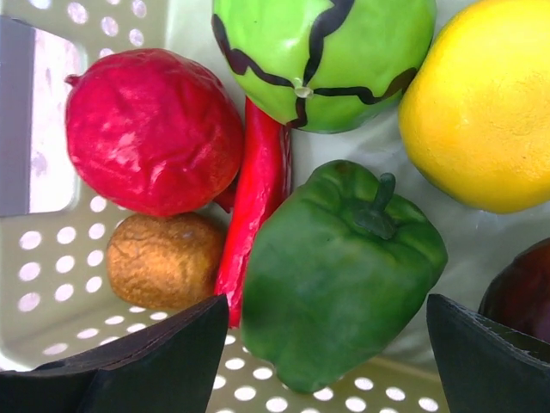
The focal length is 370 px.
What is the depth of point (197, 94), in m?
0.152
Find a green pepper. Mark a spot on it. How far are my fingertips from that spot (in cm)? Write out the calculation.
Where the fingertips would meet: at (324, 303), depth ≈ 14.6 cm
Green pepper: at (347, 261), depth ≈ 12.1 cm
Forward = object depth − fingertip depth = 12.1 − 14.6 = -2.5 cm
Right of the fingertips ≈ 0.8 cm
Down from the fingertips ≈ -2.0 cm
Distance = √(forward² + right² + down²) = √((-2.5)² + 0.8² + (-2.0)²) = 3.3 cm
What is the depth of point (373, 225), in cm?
12.7
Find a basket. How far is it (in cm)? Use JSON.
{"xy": [51, 313], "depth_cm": 17.8}
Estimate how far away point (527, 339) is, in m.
0.092
